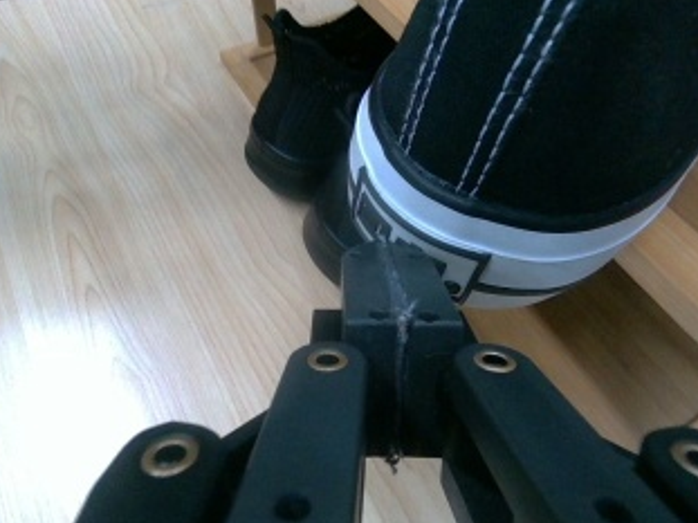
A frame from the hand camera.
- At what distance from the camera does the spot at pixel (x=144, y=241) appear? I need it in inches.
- About 13.8 in from the camera.
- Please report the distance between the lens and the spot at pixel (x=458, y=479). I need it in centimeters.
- 7.7 cm.
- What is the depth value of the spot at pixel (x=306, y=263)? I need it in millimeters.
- Depth: 348 mm.
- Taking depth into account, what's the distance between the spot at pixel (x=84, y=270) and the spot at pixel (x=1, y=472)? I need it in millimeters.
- Straight line: 133 mm.
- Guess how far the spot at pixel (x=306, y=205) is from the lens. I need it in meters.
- It's about 0.373 m away.
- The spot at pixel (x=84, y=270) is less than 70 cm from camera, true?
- yes
